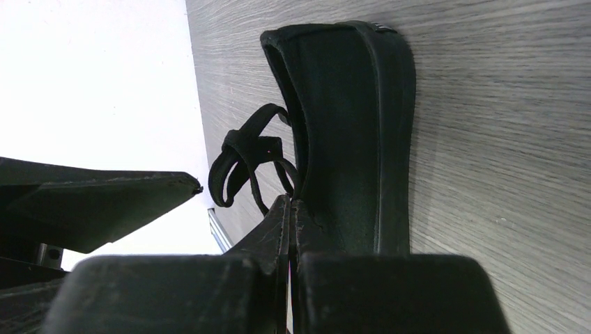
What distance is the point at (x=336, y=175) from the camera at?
The depth is 16.8 centimetres.

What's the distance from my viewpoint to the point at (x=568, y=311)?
It's about 12.3 centimetres away.

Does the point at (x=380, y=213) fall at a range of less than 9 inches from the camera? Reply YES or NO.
YES

